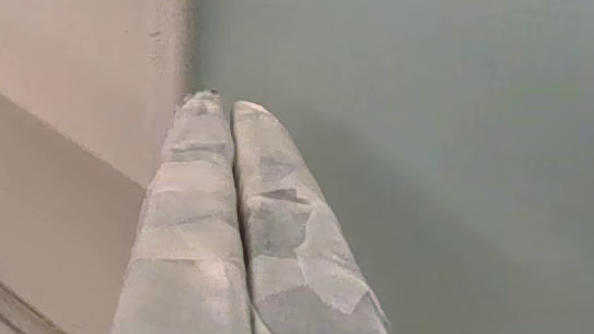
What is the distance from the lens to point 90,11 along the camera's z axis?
0.52 meters

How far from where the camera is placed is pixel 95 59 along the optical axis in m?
0.49

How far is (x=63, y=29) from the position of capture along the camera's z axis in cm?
50.7

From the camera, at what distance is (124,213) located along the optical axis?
95.7cm

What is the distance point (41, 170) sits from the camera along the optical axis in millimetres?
977

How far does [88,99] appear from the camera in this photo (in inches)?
18.72
